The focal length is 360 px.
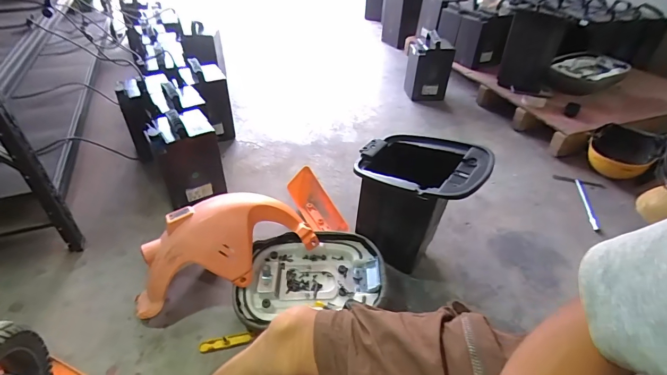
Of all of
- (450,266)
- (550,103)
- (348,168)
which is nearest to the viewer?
(450,266)

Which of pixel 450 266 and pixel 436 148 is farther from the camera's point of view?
pixel 450 266

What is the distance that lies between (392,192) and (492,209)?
61.2 centimetres

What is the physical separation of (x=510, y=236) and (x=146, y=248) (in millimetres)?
1028

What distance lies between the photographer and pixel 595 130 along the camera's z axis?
1584 mm

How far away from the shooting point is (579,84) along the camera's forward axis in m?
1.977

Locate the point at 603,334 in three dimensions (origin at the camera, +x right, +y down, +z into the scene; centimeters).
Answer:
(19.8, 10.8, 26.5)

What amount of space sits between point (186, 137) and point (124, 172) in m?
0.386

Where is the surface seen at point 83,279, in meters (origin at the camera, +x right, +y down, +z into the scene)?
(-0.646, 0.238, 0.931)

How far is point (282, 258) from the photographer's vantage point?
0.900m

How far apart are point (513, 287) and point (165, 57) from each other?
4.497 feet

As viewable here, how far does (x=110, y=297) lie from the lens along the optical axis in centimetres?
88.6

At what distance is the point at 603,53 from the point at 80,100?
276.7cm

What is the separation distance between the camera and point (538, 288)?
3.207 feet

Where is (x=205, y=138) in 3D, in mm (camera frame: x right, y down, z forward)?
(-356, -135, 1006)

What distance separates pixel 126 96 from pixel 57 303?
635mm

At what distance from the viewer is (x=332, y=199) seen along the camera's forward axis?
112.9 cm

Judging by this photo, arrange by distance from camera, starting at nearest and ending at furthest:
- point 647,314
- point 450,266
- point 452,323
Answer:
1. point 647,314
2. point 452,323
3. point 450,266

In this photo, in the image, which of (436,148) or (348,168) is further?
(348,168)

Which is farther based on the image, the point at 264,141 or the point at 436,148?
the point at 264,141

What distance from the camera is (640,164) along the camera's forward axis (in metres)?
1.411

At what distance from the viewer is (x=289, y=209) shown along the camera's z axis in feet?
3.021

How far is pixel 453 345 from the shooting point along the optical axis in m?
0.391
